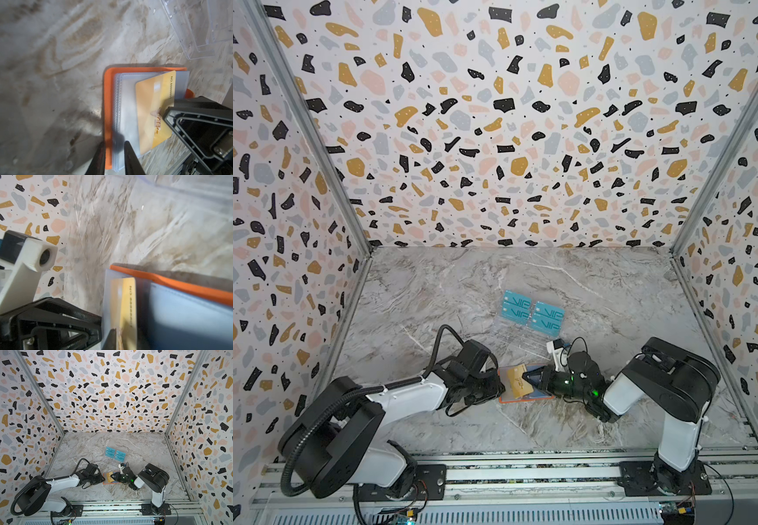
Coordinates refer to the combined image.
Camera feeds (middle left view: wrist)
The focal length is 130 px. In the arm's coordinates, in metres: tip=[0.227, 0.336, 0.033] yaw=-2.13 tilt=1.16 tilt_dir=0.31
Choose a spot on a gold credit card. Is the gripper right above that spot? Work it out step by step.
Gold credit card: at (126, 302)
Going straight down, the gripper lands at: (125, 335)
Offset right in the image ≈ 0.004 m
Offset up in the image ≈ 0.022 m
Image right, in the arm's axes = (cos(yaw), sin(yaw)) = (cos(-2.13), sin(-2.13)) = (-0.531, -0.848)
Image up, in the arm's axes = (-sin(yaw), cos(yaw)) = (0.848, -0.531)
Move = offset right × image right + offset up × image up = 0.004 × (-0.531, -0.848) + 0.022 × (0.848, -0.531) = (0.017, -0.015) m
Target = tip + move = (0.227, 0.336) + (0.017, -0.015) = (0.244, 0.321) m
Distance to move = √(0.017² + (-0.015)²) = 0.023 m
Lined up (within 0.02 m)? 0.023 ≥ 0.02, so no
